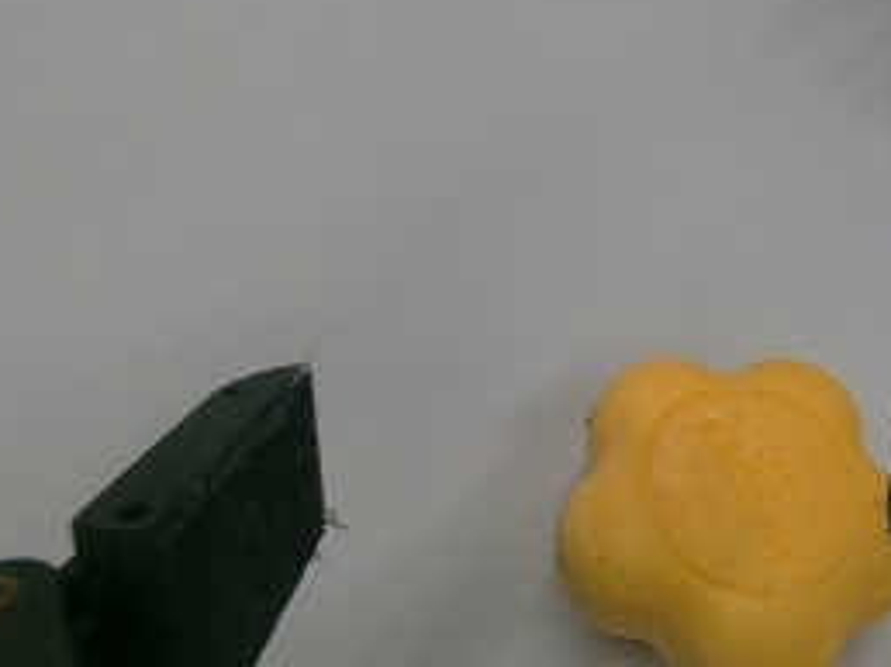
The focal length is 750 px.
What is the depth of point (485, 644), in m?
0.146
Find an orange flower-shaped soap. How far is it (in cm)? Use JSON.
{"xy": [737, 527], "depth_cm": 12.4}
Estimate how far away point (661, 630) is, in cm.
12.4
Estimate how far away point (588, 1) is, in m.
0.254
